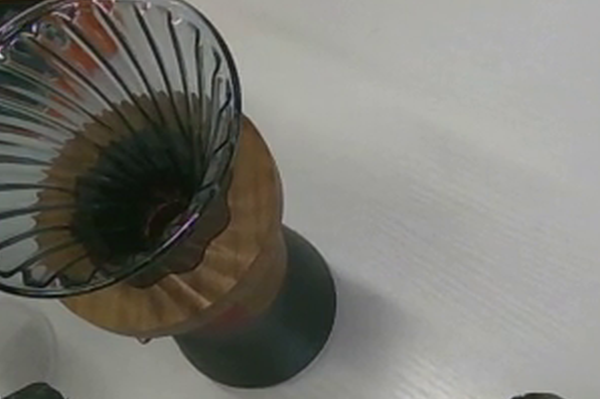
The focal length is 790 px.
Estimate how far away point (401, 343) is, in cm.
40.9
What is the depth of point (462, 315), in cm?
40.6
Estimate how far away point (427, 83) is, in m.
0.449
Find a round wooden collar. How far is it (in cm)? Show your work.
Location: (242, 269)
Edges: (132, 335), (280, 187)
Span in pixels = sqrt((280 - 132)^2 + (335 - 187)^2) = 209 px
True span: about 7.7 cm
Distance = focal length * true span / span in pixels = 790 * 7.7 / 209 = 29.1 cm
